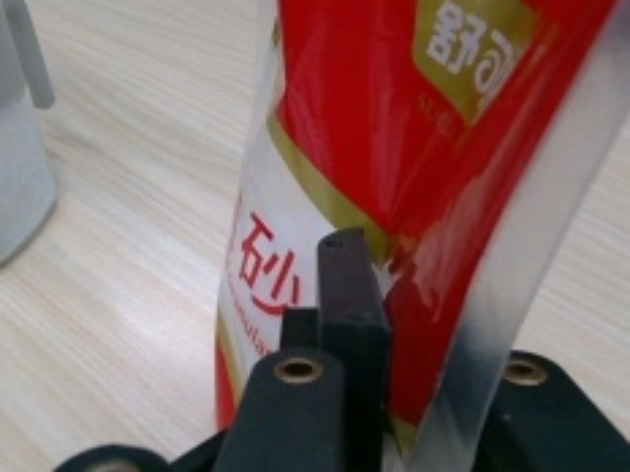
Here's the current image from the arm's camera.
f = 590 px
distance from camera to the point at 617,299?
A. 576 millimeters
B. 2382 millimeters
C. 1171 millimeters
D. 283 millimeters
D.
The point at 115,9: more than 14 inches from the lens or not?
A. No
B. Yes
B.
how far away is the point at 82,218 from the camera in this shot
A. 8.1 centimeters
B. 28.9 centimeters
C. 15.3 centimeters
B.
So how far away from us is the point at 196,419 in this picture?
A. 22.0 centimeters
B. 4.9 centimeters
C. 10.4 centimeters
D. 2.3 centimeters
A.
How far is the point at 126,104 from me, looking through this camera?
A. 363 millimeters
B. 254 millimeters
A.
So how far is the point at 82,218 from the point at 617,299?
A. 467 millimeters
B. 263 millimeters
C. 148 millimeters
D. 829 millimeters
B.
